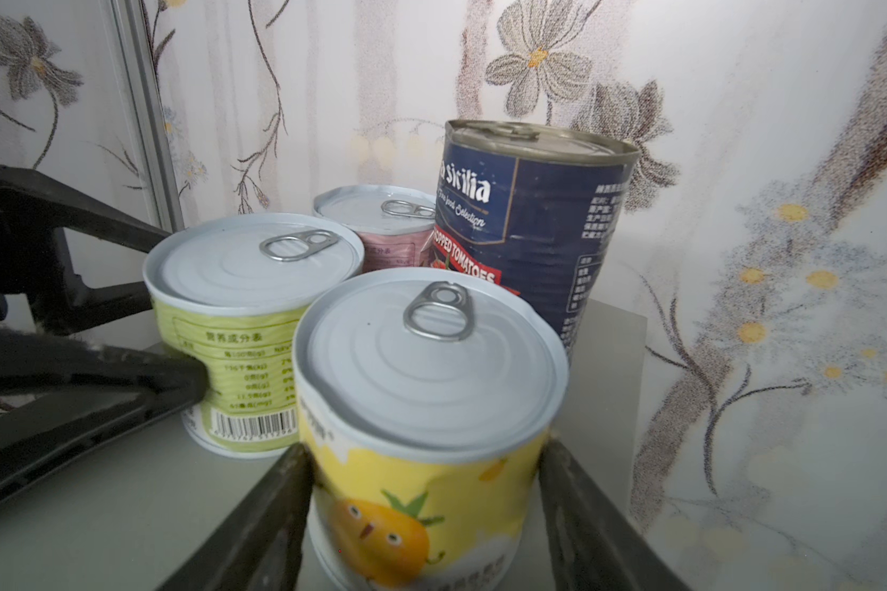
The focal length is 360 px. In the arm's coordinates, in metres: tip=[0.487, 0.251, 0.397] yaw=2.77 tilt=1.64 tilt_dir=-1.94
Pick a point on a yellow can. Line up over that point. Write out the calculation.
Yellow can: pixel (430, 384)
Going straight down, the gripper lands at: (420, 465)
Error right in the picture ≈ 0.001 m
Error up in the picture ≈ 0.001 m
Picture right, in the arm's axes = (cos(yaw), sin(yaw)) = (cos(2.77), sin(2.77)) = (-0.932, 0.363)
Picture up, in the arm's axes = (-sin(yaw), cos(yaw)) = (-0.363, -0.932)
Move = error right × picture right + error up × picture up = 0.001 × (-0.932, 0.363) + 0.001 × (-0.363, -0.932) = (-0.001, -0.001) m
New position = tip + move = (0.487, 0.251) + (-0.001, -0.001) = (0.486, 0.250) m
Length of the move = √((-0.001)² + (-0.001)²) = 0.001 m
Lined up already (within 0.02 m)? 0.001 < 0.02, so yes
